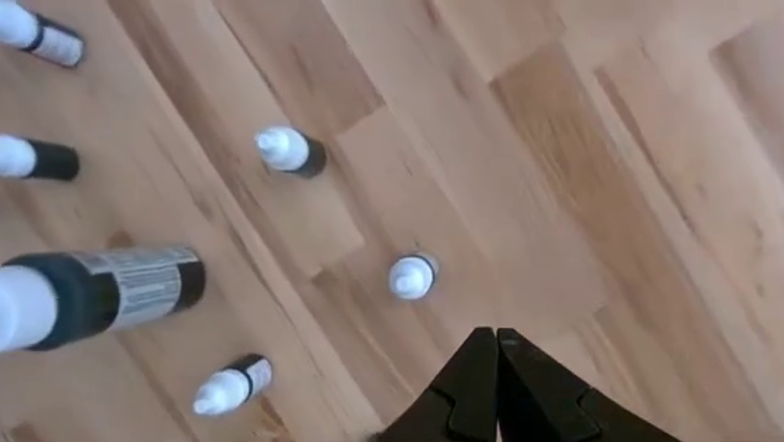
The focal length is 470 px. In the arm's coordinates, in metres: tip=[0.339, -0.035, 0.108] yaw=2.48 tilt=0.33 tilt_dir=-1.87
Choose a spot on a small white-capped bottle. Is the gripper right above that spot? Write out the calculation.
Small white-capped bottle: pixel (18, 158)
Spot straight below the gripper: (506, 291)
Offset right in the image ≈ -0.212 m
Offset up in the image ≈ 0.061 m
Image right, in the arm's axes = (cos(yaw), sin(yaw)) = (cos(2.48), sin(2.48)) = (-0.789, 0.614)
Image up, in the arm's axes = (-sin(yaw), cos(yaw)) = (-0.614, -0.789)
Move = offset right · image right + offset up · image up = -0.212 · (-0.789, 0.614) + 0.061 · (-0.614, -0.789) = (0.130, -0.178) m
New position = tip + move = (0.339, -0.035) + (0.130, -0.178) = (0.469, -0.213) m
Length of the move = √(0.130² + (-0.178)²) = 0.220 m
Lined up (within 0.02 m)? 0.220 ≥ 0.02, so no
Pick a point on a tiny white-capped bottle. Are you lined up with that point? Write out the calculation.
Tiny white-capped bottle: pixel (236, 382)
Spot straight below the gripper: (506, 291)
Offset right in the image ≈ -0.117 m
Offset up in the image ≈ -0.038 m
Image right, in the arm's axes = (cos(yaw), sin(yaw)) = (cos(2.48), sin(2.48)) = (-0.789, 0.614)
Image up, in the arm's axes = (-sin(yaw), cos(yaw)) = (-0.614, -0.789)
Move = offset right · image right + offset up · image up = -0.117 · (-0.789, 0.614) + (-0.038) · (-0.614, -0.789) = (0.116, -0.042) m
New position = tip + move = (0.339, -0.035) + (0.116, -0.042) = (0.455, -0.077) m
Length of the move = √(0.116² + (-0.042)²) = 0.123 m
Lined up (within 0.02 m)? 0.123 ≥ 0.02, so no
